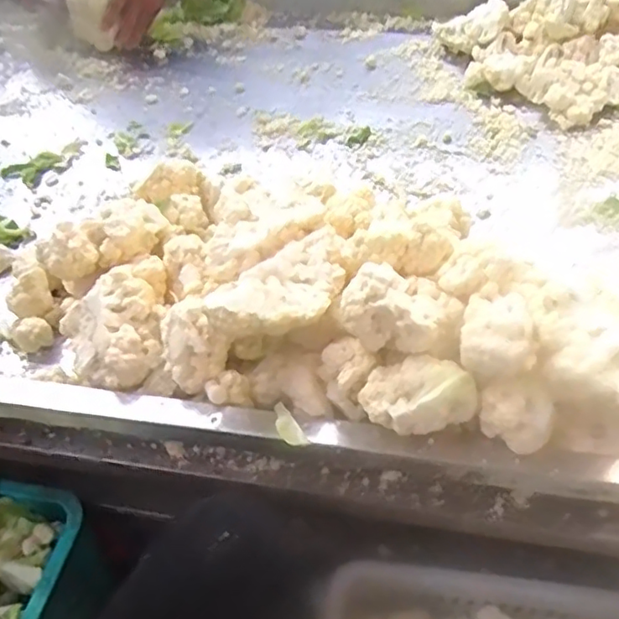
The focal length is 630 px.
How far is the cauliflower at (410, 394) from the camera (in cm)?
53.3
